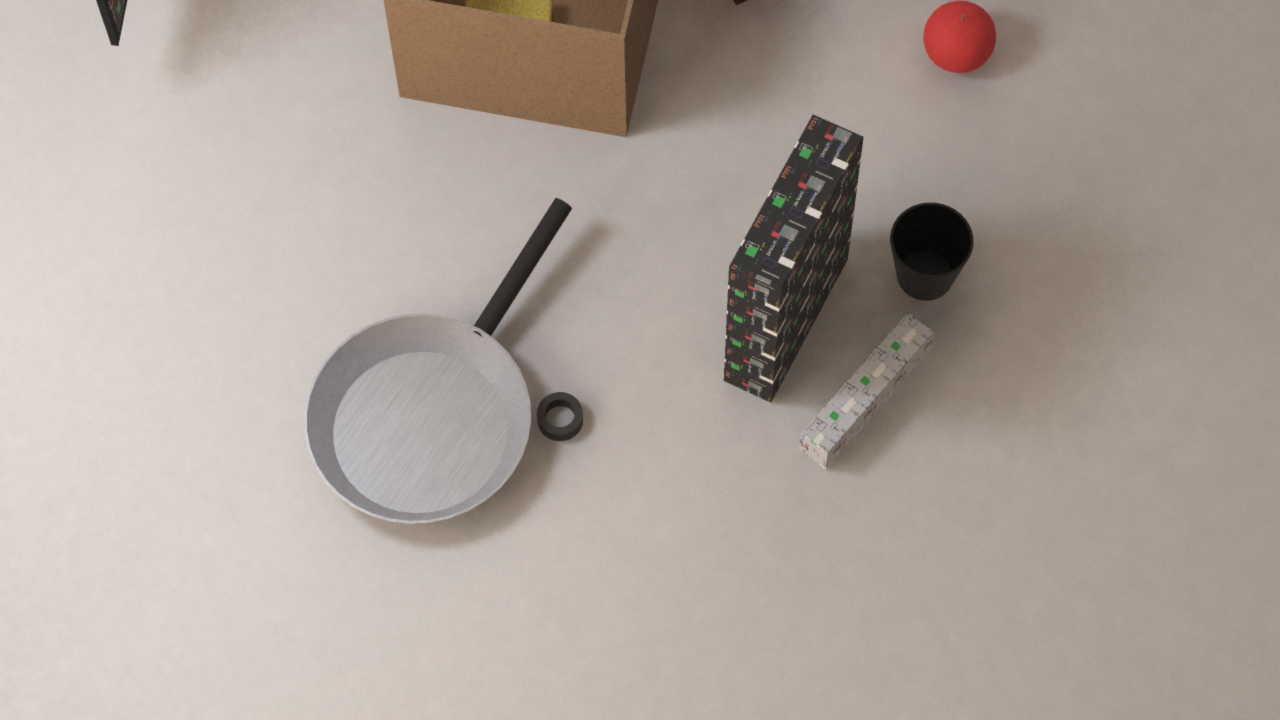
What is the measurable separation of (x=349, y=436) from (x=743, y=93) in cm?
59.5

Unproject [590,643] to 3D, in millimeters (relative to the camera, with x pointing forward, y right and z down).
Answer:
(3125, -51, 294)

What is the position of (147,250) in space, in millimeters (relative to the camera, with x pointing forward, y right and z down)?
(3310, -540, -120)

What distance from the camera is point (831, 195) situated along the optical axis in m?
3.01

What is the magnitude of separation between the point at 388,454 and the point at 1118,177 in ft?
2.83

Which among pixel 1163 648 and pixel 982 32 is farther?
pixel 982 32

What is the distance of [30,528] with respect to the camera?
10.435ft

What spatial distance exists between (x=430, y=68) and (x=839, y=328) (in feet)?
1.74

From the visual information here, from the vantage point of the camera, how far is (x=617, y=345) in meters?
3.26

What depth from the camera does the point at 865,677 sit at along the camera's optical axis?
3.11 metres

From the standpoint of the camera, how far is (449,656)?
3.12 meters

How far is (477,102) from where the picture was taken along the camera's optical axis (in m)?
3.36

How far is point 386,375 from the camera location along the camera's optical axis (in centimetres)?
324.4

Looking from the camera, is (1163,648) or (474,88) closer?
(1163,648)

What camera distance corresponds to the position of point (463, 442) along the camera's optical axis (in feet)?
10.54

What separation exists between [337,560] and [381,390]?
19.6 cm

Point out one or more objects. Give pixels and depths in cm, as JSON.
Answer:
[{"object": "pan", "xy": [425, 406], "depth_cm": 322.9}]
